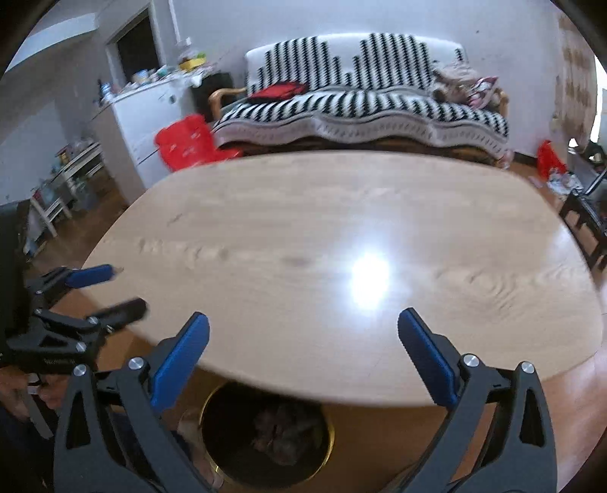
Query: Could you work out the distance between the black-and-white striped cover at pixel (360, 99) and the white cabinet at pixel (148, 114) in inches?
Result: Approx. 51.5 inches
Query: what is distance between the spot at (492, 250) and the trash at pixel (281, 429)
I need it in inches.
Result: Approx. 23.7 inches
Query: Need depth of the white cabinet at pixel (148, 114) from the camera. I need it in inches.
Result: Approx. 42.2 inches
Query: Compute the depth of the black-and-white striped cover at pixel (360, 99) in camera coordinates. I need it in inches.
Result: Approx. 38.2 inches
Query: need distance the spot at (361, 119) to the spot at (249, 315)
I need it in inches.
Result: Approx. 40.2 inches
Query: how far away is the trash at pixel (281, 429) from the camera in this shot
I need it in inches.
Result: Approx. 18.0 inches
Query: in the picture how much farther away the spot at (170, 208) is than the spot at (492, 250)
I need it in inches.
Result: Approx. 9.2 inches
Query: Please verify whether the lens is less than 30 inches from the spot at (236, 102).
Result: No
